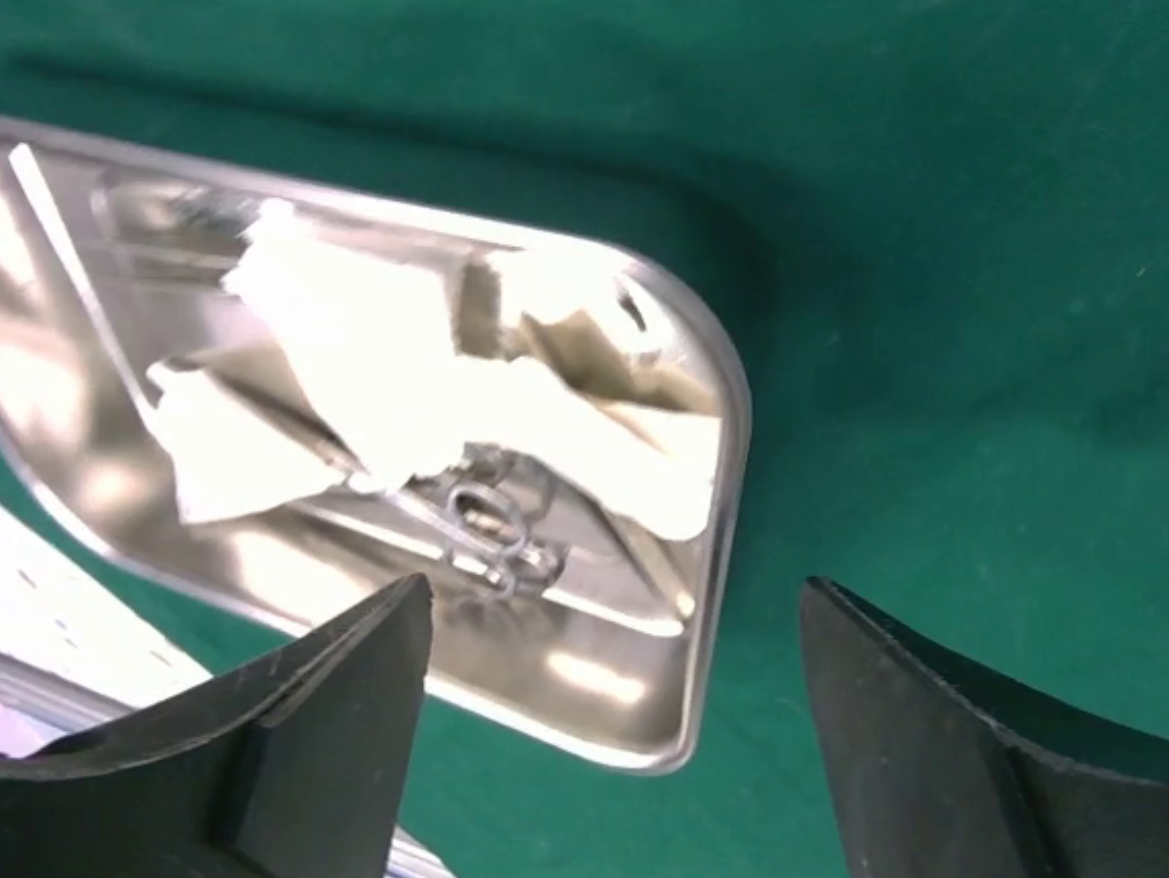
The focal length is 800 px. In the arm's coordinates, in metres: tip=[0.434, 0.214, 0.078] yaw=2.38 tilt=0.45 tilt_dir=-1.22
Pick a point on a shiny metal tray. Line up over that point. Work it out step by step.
Shiny metal tray: pixel (96, 249)
Where the gripper would land: (710, 432)
Gap right in the picture ≈ -0.207 m
Gap up in the picture ≈ 0.010 m
Picture right, in the arm's axes = (cos(yaw), sin(yaw)) = (cos(2.38), sin(2.38)) = (-0.724, 0.690)
Picture up, in the arm's axes = (-sin(yaw), cos(yaw)) = (-0.690, -0.724)
Move = gap right × picture right + gap up × picture up = -0.207 × (-0.724, 0.690) + 0.010 × (-0.690, -0.724) = (0.143, -0.150) m
Goal = tip + move = (0.434, 0.214) + (0.143, -0.150) = (0.577, 0.064) m
Length of the move = √(0.143² + (-0.150)²) = 0.207 m
Lined up already (within 0.02 m)? 0.207 ≥ 0.02, so no
